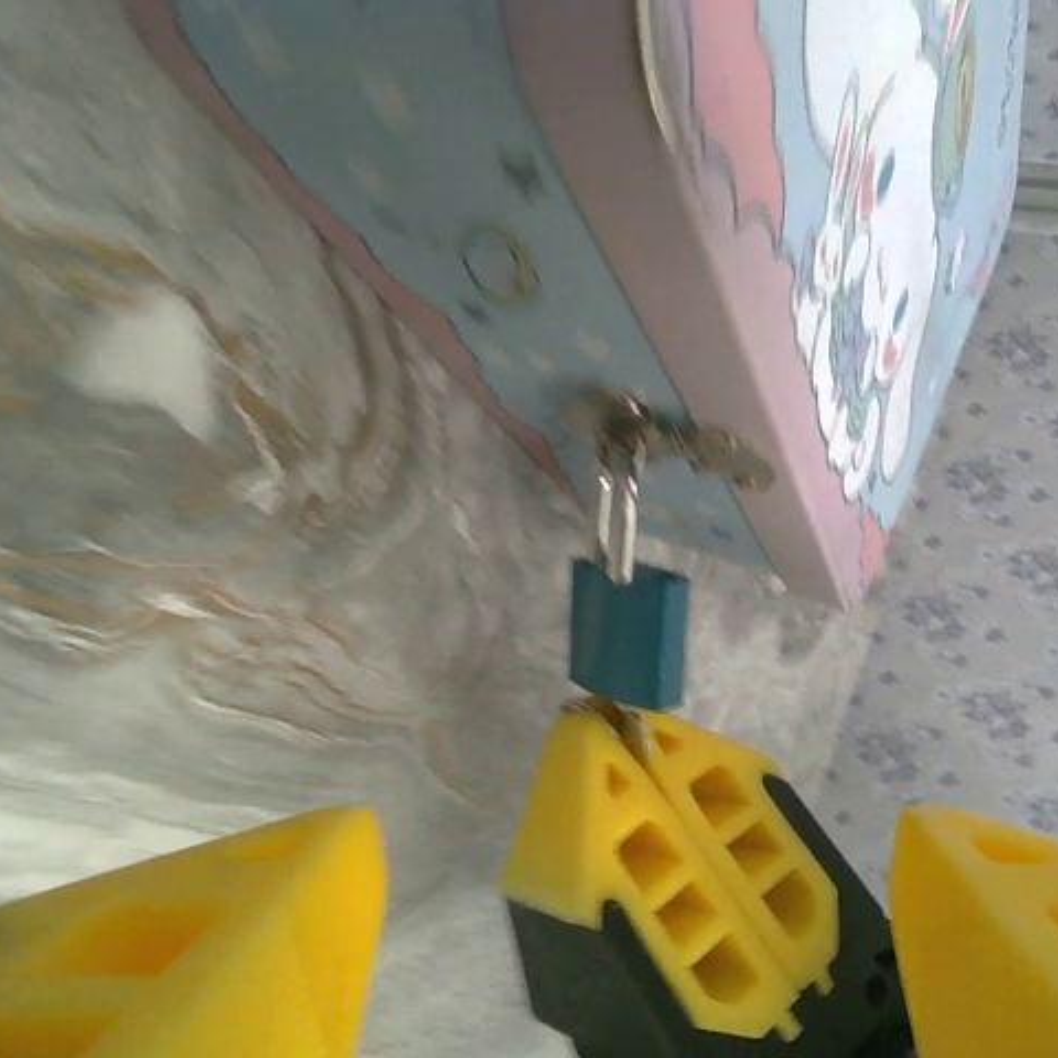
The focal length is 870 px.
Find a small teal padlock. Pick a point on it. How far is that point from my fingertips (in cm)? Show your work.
Where the fingertips would meet: pixel (626, 849), depth: about 9.3 cm
Small teal padlock: pixel (629, 607), depth: about 14.7 cm
Forward = object depth - fingertip depth = 14.7 - 9.3 = 5.4 cm
Right of the fingertips: about 0.2 cm
Down from the fingertips: about -2.1 cm
Total distance = sqrt(forward^2 + right^2 + down^2) = sqrt(5.4^2 + 0.2^2 + (-2.1)^2) = 5.8 cm
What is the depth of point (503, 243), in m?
0.114
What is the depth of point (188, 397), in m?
0.126
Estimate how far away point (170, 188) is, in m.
0.115
